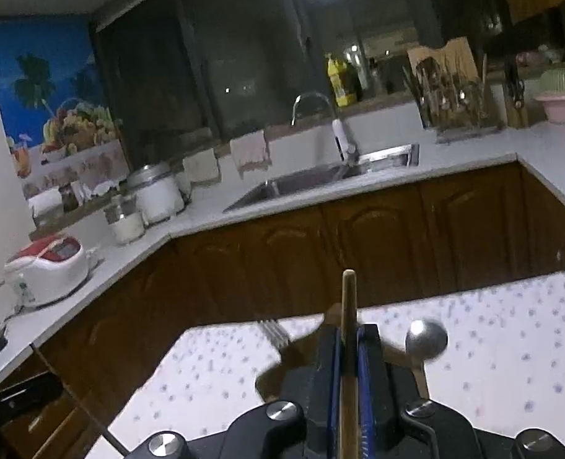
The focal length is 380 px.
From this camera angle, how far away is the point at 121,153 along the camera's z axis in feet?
7.747

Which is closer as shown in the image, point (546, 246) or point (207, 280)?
point (546, 246)

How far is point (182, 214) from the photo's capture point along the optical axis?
1.920m

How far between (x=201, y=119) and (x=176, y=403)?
193.3cm

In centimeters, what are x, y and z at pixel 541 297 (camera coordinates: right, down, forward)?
(38.7, 10.3, 47.3)

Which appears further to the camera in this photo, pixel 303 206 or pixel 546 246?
pixel 303 206

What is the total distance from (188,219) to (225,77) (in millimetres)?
895

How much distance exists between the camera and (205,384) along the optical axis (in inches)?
23.30

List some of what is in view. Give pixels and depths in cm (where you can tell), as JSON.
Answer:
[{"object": "rice cooker", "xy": [47, 266], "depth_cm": 114.4}, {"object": "spoon", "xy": [426, 338], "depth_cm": 28.4}, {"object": "wooden chopstick", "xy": [349, 430]}, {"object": "fork", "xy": [273, 331], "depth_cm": 38.0}]

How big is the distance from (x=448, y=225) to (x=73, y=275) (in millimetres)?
1358

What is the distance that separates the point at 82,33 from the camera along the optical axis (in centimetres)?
208.5

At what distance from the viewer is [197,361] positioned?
26.39 inches

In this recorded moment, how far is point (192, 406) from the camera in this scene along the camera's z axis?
54.8 cm

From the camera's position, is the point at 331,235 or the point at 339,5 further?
the point at 339,5

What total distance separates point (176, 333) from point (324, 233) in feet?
2.520

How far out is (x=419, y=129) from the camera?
163.4 cm

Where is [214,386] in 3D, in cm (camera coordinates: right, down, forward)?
(-11.7, 25.2, 58.0)

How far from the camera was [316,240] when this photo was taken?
1.428m
